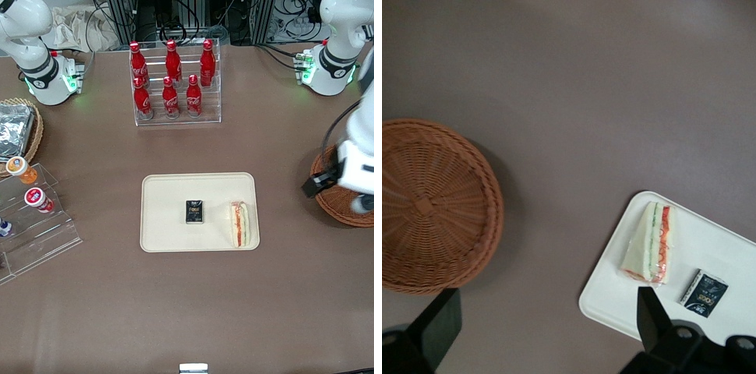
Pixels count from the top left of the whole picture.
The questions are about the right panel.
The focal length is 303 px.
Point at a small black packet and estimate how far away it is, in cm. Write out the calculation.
Location: (704, 290)
Edge pixels: (694, 311), (714, 277)
Size in the image = sqrt((714 - 694)^2 + (311 - 277)^2) = 39 px
Physical size: about 7.3 cm
Depth = focal length * physical size / size in the image = 303 * 7.3 / 39 = 56.7 cm
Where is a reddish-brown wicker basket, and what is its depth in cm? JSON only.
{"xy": [415, 203], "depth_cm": 52.8}
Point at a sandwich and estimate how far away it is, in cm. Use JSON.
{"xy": [650, 244], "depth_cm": 49.2}
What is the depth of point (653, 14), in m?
0.499
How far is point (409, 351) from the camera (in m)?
0.093
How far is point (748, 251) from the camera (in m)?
0.558
